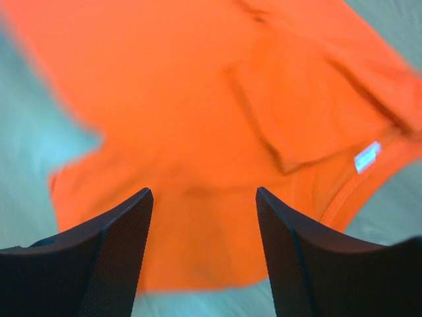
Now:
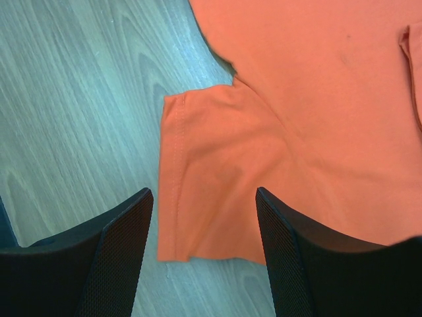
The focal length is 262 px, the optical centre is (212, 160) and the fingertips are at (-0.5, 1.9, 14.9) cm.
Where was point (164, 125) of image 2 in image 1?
[53, 201]
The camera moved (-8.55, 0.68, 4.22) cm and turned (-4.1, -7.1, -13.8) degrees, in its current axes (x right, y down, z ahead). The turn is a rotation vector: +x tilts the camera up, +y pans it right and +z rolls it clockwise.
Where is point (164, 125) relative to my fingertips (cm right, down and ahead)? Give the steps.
In image 1: (53, 201)
Lens distortion: small
Corrected for the turn = (53, 201) rotated by (4.1, 7.1, 13.8) degrees = (92, 148)
Shift in x = 92 - 164 = -72 px
Pixels from centre = 92 - 212 = -120 px
Depth = (focal length · move right - pixels from centre · move ahead) / shift = (262 · (-8.55) - (-120) · 4.22) / (-72) = (-2240.1 - (-506.4)) / (-72) = -1733.7 / (-72) = 24.1 cm
Right of the camera = (x - centre x) · depth / focal length = (164 - 212) · 24.1 / 262 = -4.4 cm
Down from the camera = (y - centre y) · depth / focal length = (125 - 160) · 24.1 / 262 = -3.2 cm
Offset = (right, down, depth) - fingertips = (-4.4, -3.2, 24.1) - (-0.5, 1.9, 14.9) = (-3.9, -5.1, 9.2) cm
Between the fingers? no
